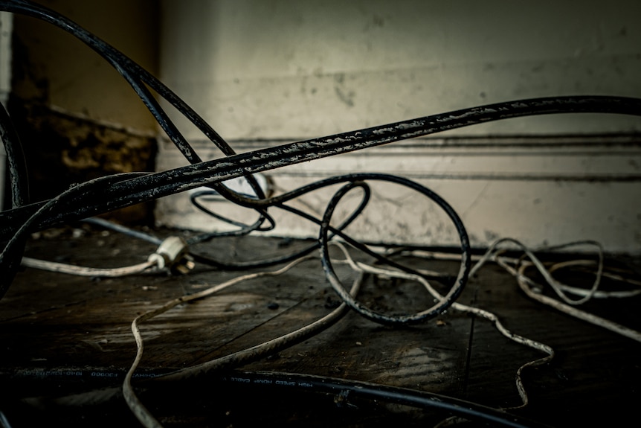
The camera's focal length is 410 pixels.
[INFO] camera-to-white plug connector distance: 41.5 cm
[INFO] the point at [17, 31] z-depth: 60.2 cm
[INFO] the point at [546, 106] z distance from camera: 20.2 cm
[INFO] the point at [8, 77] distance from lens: 59.4 cm
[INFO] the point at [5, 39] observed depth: 59.5 cm
